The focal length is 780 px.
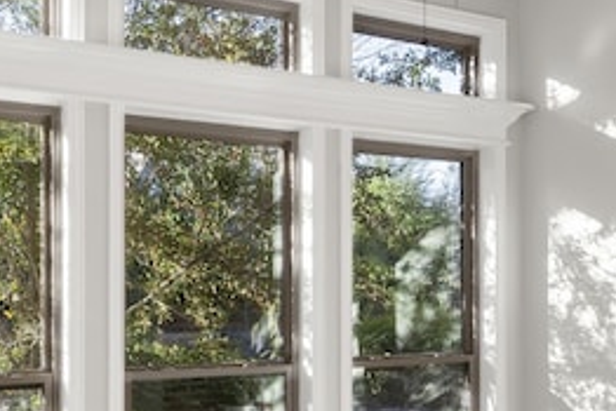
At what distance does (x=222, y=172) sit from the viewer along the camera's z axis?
3659 millimetres

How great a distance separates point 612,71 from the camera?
4.09m

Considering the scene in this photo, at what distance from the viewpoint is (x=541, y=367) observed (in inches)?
169

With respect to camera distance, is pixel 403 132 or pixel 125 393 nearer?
pixel 125 393

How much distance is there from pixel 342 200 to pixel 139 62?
3.86 ft

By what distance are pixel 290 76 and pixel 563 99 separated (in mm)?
1550

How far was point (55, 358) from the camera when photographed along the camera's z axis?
312cm

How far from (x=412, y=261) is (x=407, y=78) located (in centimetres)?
96

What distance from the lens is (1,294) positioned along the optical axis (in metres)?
3.04

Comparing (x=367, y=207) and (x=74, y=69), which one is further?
(x=367, y=207)

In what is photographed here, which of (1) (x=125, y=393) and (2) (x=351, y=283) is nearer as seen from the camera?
(1) (x=125, y=393)

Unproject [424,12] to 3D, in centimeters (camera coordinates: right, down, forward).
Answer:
(58, -98, 428)

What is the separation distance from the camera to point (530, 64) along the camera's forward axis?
4523mm

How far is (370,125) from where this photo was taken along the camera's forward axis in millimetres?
3957

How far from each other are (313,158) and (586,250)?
4.87ft

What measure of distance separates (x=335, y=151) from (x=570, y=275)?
1.41 m

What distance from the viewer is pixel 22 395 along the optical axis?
3.05 metres

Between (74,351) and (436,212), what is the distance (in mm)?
2162

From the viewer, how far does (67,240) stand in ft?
10.2

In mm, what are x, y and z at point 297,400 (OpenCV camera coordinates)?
(-56, 954, 3726)

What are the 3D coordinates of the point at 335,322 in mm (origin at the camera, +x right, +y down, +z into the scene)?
(122, 576, 3768)
